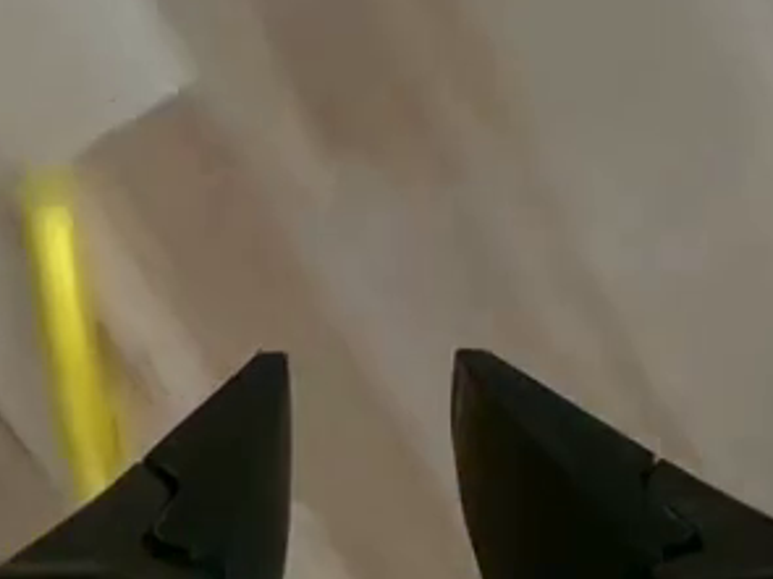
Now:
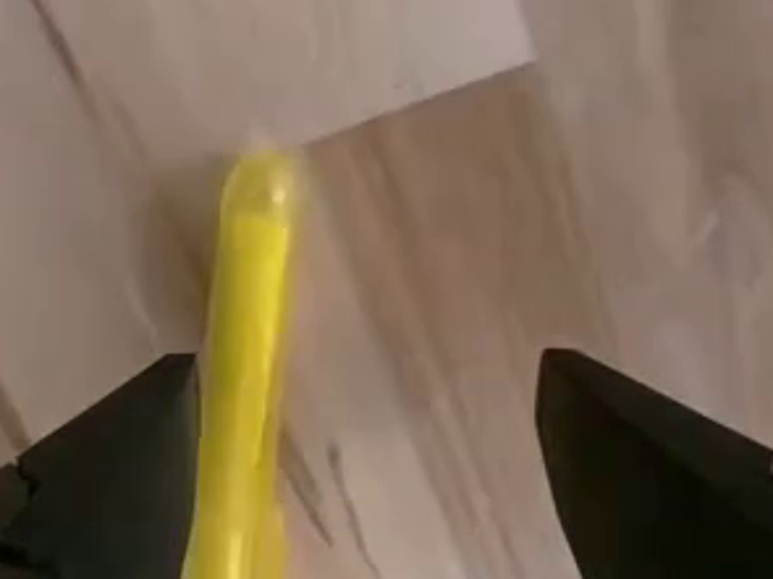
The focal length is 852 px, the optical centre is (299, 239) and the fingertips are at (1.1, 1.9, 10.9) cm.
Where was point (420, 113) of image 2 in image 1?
[135, 136]
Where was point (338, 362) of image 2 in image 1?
[130, 293]
